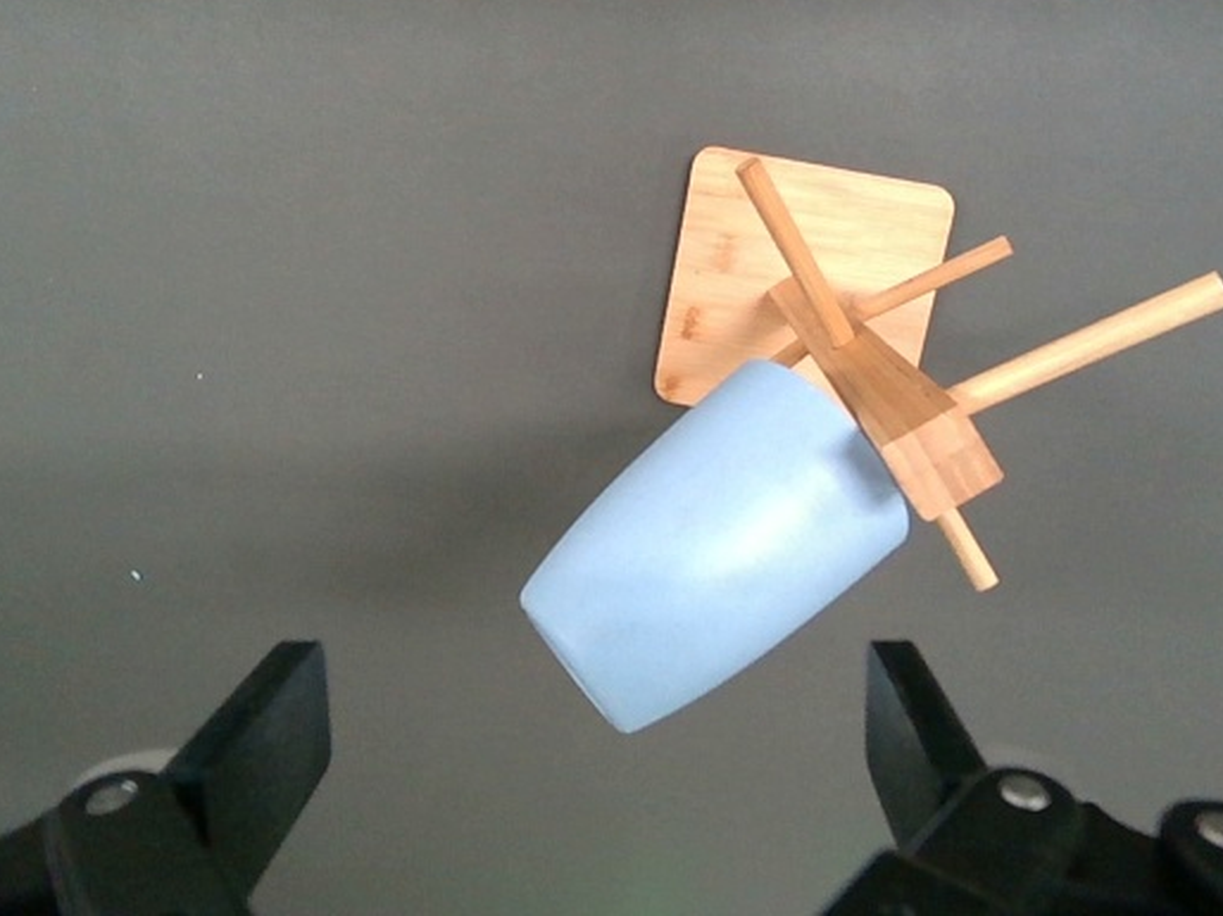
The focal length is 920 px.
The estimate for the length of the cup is 10.8 cm.
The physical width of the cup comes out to 6.9 cm.
